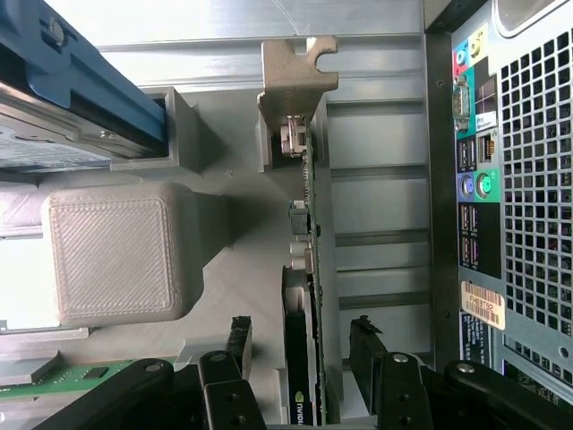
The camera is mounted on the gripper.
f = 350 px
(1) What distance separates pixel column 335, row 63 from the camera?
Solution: Its depth is about 213 millimetres.
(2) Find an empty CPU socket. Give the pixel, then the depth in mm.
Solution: I can't answer that: there isn't an empty CPU socket in the photo.
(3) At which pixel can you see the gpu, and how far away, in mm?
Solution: column 312, row 269, 136 millimetres
